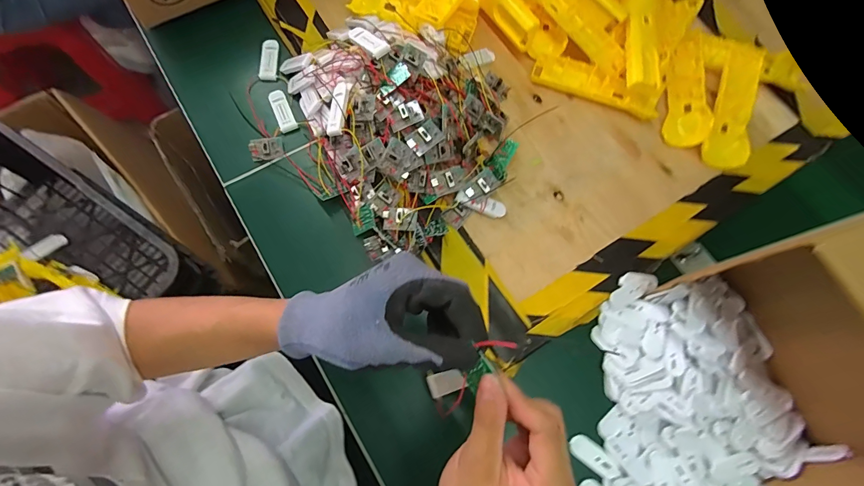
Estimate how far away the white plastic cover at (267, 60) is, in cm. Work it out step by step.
Edges: (270, 39), (267, 81)
Physical size ≈ 5.4 cm
Apparent size = √((270 - 267)² + (81 - 39)²) = 42 px
Focal length ≈ 390 px
Depth = focal length · physical size / apparent size = 390 · 5.4 / 42 = 50.1 cm
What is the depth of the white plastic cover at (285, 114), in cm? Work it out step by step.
Edges: (274, 90), (290, 131)
Physical size ≈ 5.5 cm
Apparent size = √((290 - 274)² + (131 - 90)²) = 44 px
Depth = focal length · physical size / apparent size = 390 · 5.5 / 44 = 48.8 cm
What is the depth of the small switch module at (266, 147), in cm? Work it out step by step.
Edges: (249, 150), (283, 144)
Physical size ≈ 4.1 cm
Apparent size = √((283 - 249)² + (150 - 144)²) = 35 px
Depth = focal length · physical size / apparent size = 390 · 4.1 / 35 = 45.7 cm
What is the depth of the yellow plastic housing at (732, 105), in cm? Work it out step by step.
Edges: (748, 44), (721, 170)
Physical size ≈ 15.9 cm
Apparent size = √((748 - 721)² + (170 - 44)²) = 129 px
Depth = focal length · physical size / apparent size = 390 · 15.9 / 129 = 48.1 cm
